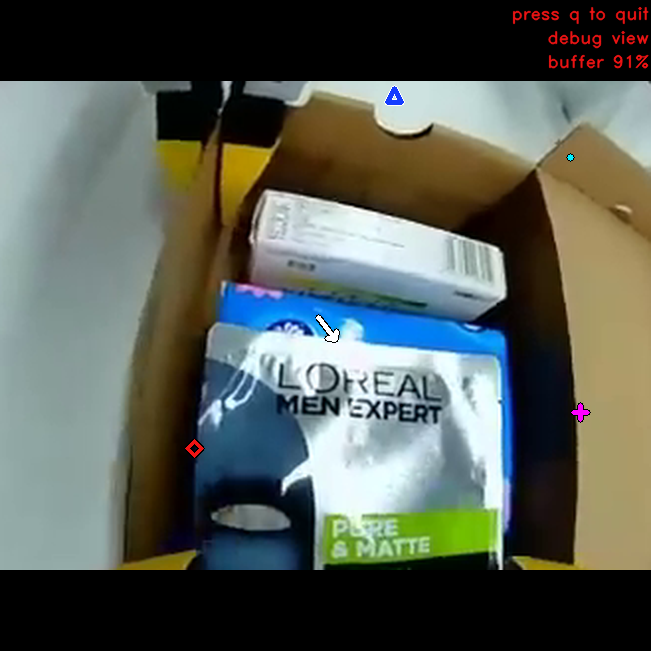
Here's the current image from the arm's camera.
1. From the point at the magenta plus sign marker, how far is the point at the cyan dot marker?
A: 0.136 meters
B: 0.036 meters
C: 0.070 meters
A
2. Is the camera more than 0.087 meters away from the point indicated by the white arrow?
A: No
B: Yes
B
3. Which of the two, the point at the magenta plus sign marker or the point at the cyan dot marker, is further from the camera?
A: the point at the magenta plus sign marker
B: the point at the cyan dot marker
B
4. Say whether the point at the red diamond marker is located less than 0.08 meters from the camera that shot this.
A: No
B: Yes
A
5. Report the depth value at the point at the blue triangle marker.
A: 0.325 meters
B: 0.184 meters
A
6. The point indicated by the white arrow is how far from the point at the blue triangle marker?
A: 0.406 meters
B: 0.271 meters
B
